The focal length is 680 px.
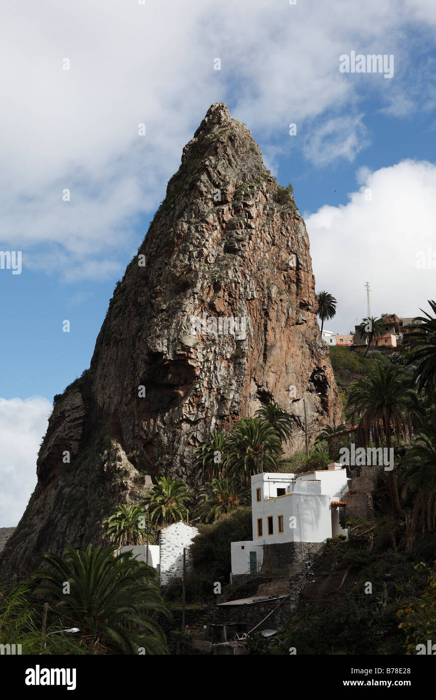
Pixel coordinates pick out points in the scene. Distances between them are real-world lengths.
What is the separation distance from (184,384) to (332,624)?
45905 mm

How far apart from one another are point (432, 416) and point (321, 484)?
1048 centimetres

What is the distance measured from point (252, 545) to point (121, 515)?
19122 mm

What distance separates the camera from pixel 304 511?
45.2 m

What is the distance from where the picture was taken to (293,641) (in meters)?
32.7

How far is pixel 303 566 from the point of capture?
43062mm

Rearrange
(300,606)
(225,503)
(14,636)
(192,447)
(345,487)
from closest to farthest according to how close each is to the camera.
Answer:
(14,636), (300,606), (345,487), (225,503), (192,447)

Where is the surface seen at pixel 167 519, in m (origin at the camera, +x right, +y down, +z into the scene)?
(-4.51, 15.26, 61.28)

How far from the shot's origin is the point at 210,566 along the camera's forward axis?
175 feet

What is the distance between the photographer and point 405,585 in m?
33.8

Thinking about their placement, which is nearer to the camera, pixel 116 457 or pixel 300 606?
pixel 300 606

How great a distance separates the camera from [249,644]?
3397cm

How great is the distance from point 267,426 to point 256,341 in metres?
17.9

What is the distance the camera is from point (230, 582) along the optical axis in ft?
162

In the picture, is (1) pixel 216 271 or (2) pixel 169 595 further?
(1) pixel 216 271

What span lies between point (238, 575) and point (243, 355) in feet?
105

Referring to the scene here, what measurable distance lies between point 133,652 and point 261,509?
25017mm

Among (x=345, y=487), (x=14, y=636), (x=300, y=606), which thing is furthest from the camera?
(x=345, y=487)

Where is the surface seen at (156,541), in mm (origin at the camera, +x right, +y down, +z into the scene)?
(-5241, 16413, 58281)

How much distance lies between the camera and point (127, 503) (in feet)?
233

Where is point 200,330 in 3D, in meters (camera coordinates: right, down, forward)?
(-2.01, -2.24, 76.50)

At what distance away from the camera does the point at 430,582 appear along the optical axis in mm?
18188
